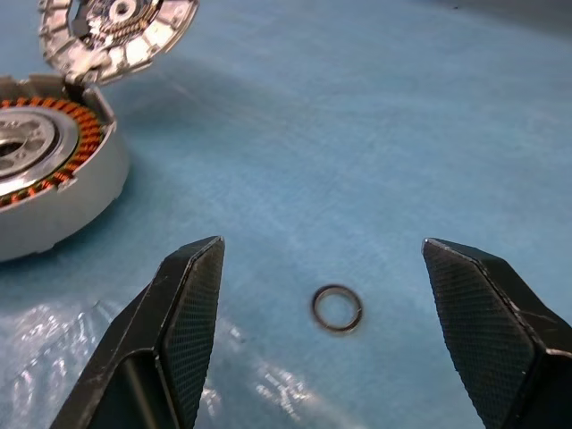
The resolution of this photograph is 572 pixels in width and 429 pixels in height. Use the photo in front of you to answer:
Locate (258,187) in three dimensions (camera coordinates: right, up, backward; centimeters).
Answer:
(-1.2, 1.5, -17.7)

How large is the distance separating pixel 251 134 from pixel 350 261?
9.7 cm

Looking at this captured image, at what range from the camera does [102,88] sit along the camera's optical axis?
0.226m

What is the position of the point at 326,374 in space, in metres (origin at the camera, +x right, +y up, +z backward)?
(0.015, -0.055, -0.122)

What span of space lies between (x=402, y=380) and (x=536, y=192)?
12.9cm

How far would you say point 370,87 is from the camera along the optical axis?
241 millimetres

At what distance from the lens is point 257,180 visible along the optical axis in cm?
18.0

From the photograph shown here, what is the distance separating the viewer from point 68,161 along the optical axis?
141mm

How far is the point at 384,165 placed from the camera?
0.623 feet

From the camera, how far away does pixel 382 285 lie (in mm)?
144

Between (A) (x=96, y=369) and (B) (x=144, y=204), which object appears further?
(B) (x=144, y=204)

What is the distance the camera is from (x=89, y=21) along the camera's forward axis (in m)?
0.177

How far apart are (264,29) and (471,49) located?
0.172 m

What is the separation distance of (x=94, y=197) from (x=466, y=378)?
14.3cm

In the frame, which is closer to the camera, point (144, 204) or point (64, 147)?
point (64, 147)

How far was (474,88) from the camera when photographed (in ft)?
0.806

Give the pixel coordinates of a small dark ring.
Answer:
(337, 308)
